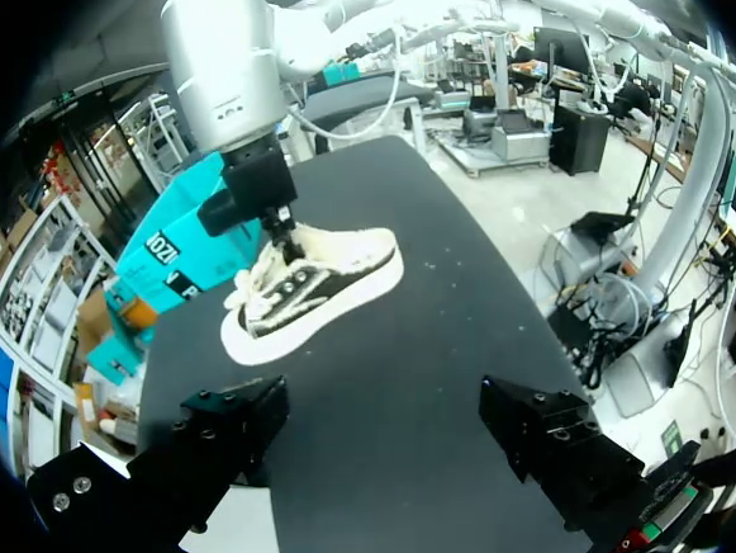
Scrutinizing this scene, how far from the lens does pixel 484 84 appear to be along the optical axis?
2.18m

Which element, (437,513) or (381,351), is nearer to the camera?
(437,513)

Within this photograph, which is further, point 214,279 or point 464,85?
point 464,85

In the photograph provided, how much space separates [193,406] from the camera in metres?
0.07

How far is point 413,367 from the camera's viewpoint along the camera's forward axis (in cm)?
28.0

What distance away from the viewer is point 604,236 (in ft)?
2.47

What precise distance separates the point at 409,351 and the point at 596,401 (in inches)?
34.78

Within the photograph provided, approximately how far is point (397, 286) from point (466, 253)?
0.369 feet

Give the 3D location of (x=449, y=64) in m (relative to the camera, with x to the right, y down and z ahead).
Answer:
(1.129, -3.159, 2.901)

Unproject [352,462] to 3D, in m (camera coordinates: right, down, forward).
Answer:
(-0.018, 0.188, 0.226)

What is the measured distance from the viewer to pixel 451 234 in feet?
1.30

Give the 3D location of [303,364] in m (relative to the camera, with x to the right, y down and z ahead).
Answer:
(-0.081, 0.109, 0.315)

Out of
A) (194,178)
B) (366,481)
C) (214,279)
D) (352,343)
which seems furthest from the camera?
(194,178)

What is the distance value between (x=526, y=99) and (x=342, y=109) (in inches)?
94.74

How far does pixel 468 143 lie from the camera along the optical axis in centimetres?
195.9

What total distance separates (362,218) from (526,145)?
182.6 cm

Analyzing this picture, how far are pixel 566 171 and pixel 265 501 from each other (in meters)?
2.46

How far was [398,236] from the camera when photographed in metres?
0.42

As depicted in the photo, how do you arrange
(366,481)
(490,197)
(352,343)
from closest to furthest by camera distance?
(366,481) → (352,343) → (490,197)

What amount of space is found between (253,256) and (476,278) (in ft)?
1.27

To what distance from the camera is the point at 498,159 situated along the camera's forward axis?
172.2 centimetres

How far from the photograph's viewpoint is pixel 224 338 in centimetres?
31.7

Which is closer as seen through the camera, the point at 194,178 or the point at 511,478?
the point at 511,478
